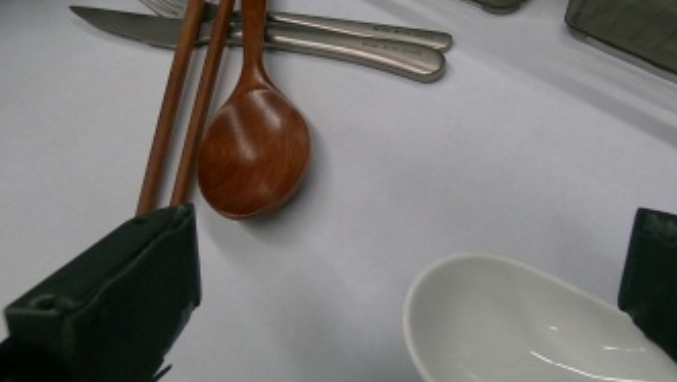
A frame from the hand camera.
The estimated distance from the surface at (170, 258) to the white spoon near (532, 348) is 9.0cm.
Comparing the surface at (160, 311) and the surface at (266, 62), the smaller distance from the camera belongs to the surface at (160, 311).
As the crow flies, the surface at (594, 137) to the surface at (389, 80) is 8.4cm.
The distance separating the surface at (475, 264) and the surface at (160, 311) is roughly 8.0cm.
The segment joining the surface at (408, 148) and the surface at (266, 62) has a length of 9.1cm.
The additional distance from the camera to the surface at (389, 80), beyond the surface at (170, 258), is 12.2cm.
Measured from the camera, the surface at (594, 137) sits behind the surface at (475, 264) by 3.7cm.
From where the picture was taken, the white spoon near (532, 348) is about 11.0cm away.
